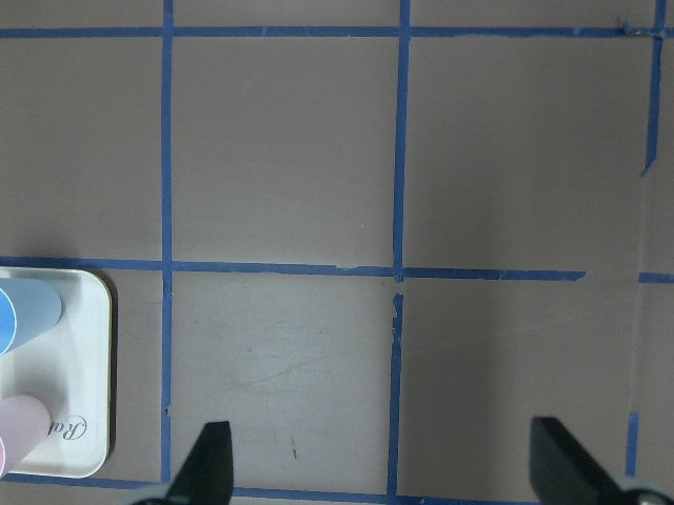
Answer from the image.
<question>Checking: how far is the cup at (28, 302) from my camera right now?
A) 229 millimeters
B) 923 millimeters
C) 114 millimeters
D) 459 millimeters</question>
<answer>D)</answer>
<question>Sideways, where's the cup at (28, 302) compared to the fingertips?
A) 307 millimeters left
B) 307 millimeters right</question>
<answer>A)</answer>
